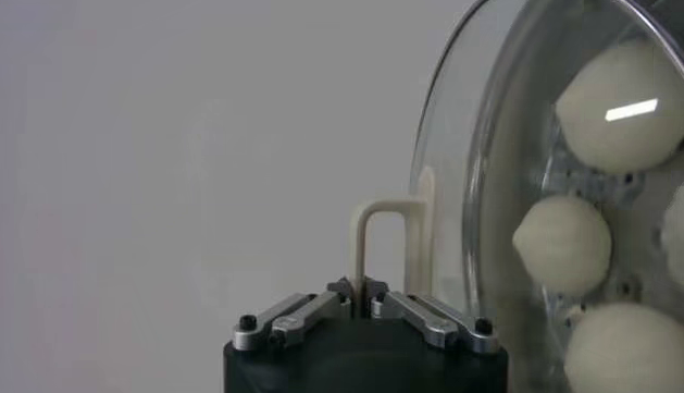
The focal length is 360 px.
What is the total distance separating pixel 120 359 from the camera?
547mm

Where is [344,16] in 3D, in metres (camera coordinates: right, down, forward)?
(0.003, -0.271, 0.538)

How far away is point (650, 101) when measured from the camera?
0.180 meters

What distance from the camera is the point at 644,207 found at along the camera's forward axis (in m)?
0.229

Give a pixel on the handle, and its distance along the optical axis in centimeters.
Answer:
[384, 236], 54.3 centimeters

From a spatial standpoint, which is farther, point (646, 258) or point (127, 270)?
point (127, 270)

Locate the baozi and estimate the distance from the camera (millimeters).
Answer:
(560, 244), 235 millimeters

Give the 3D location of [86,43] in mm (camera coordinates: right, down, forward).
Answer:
(-384, -230, 531)

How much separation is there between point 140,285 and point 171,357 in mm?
121

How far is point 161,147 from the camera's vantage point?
533 mm

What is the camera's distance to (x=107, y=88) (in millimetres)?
528

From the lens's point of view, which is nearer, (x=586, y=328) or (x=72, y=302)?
(x=586, y=328)

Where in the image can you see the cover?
(471, 159)

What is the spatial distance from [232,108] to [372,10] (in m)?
0.258

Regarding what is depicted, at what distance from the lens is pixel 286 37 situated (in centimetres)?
53.5

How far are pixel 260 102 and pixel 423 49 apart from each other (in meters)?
0.260

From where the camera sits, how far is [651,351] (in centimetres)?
17.4

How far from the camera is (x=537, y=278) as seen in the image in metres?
0.262

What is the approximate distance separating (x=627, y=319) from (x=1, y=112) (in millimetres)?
778
